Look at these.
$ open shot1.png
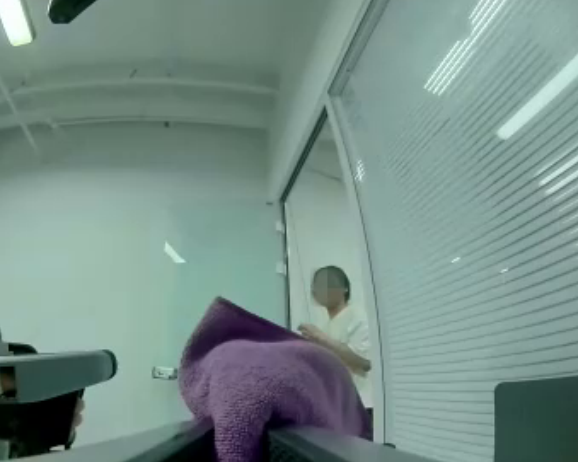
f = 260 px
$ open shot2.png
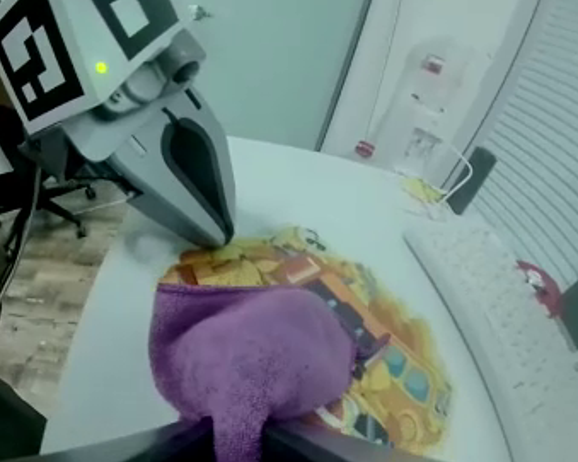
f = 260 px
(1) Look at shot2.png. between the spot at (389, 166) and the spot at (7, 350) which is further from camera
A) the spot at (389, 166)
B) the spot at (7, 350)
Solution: A)
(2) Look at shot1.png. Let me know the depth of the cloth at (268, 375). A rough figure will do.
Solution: 0.1 metres
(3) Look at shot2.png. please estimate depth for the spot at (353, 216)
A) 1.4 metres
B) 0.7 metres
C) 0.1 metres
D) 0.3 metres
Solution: D)
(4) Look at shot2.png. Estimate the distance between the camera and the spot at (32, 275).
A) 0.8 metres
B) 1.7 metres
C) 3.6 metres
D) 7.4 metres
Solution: A)
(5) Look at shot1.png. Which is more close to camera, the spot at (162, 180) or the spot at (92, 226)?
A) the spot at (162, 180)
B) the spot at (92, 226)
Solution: B)
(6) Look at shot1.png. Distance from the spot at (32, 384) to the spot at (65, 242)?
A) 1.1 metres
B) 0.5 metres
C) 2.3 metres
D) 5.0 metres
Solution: C)
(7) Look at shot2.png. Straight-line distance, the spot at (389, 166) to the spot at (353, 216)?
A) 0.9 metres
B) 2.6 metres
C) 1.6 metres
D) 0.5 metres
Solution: C)
